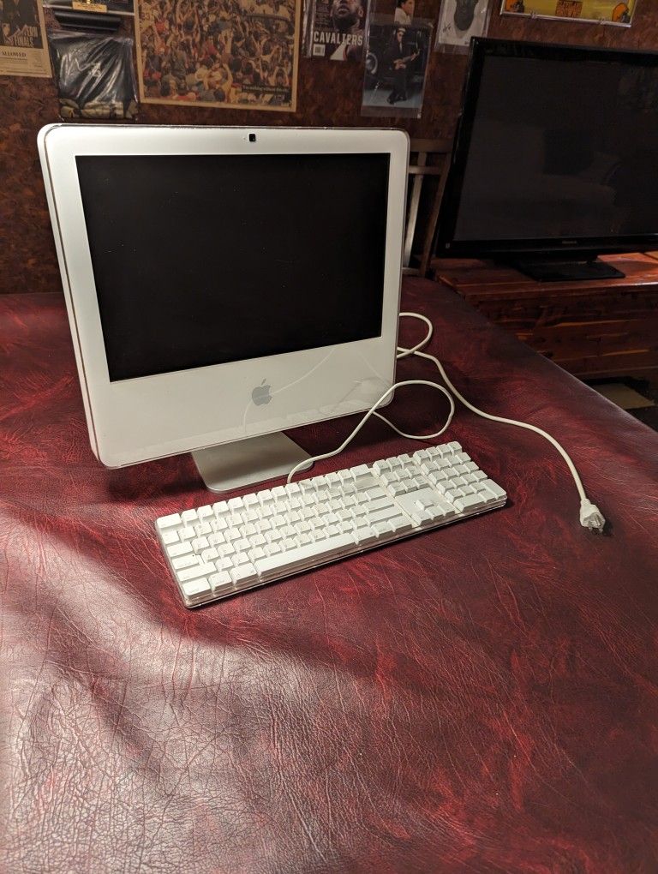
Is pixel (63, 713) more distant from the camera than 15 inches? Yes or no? Yes
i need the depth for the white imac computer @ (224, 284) About 98 centimeters.
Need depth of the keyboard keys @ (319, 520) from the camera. 98 centimeters or so.
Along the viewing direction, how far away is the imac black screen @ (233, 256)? I'd say 97 centimeters.
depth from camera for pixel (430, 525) Pixel (430, 525) sits about 101 centimeters away.
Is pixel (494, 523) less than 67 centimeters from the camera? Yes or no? No
